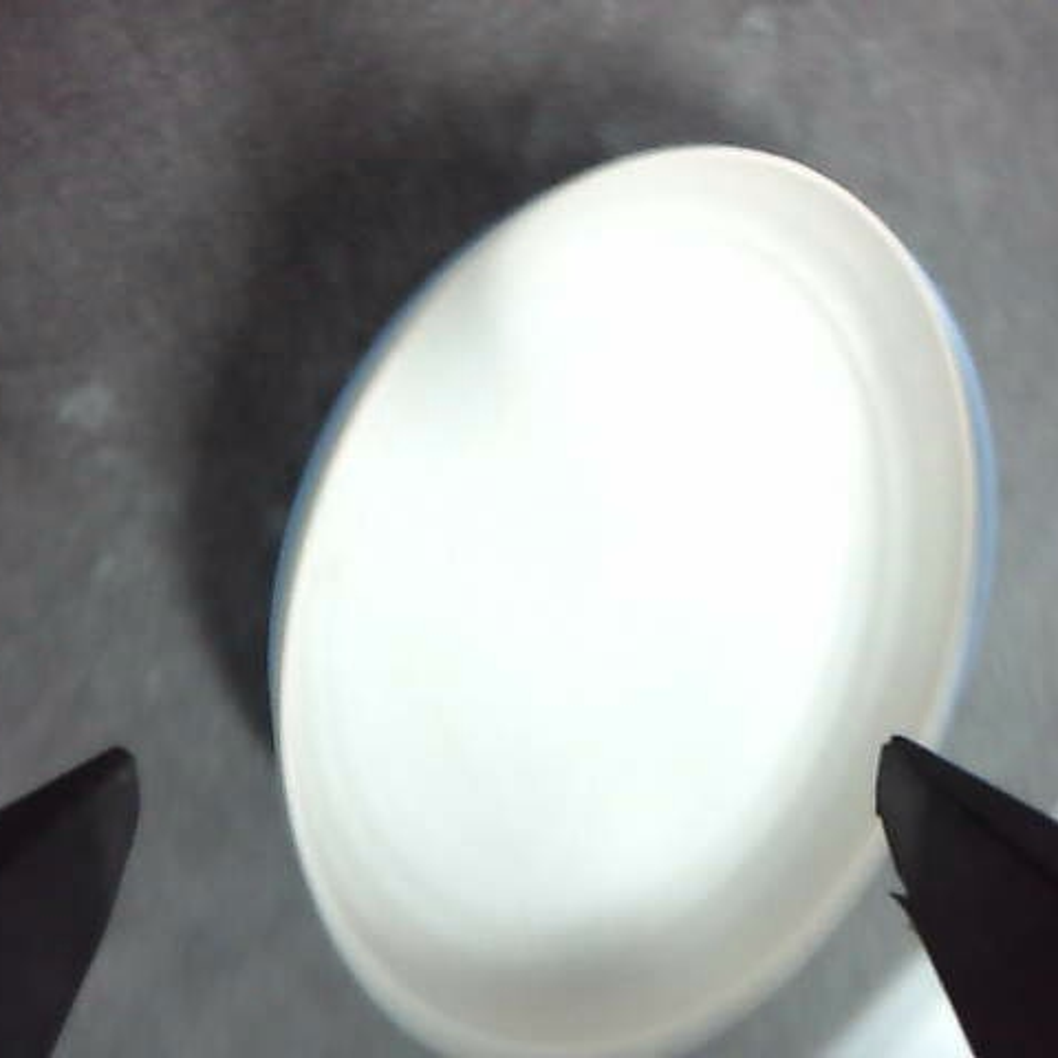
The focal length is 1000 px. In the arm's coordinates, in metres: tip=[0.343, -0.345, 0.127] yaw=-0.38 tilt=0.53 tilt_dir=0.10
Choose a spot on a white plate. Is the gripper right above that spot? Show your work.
White plate: at (635, 545)
Going straight down, the gripper lands at: (319, 635)
Gap right in the picture ≈ 0.082 m
Gap up in the picture ≈ 0.011 m
Picture right, in the arm's axes = (cos(yaw), sin(yaw)) = (cos(-0.38), sin(-0.38)) = (0.929, -0.371)
Picture up, in the arm's axes = (-sin(yaw), cos(yaw)) = (0.371, 0.929)
Move = gap right * picture right + gap up * picture up = 0.082 * (0.929, -0.371) + 0.011 * (0.371, 0.929) = (0.080, -0.020) m
New position = tip + move = (0.343, -0.345) + (0.080, -0.020) = (0.423, -0.365) m
Distance to move = sqrt(0.080^2 + (-0.020)^2) = 0.082 m
Lined up (within 0.02 m)? 0.082 >= 0.02, so no
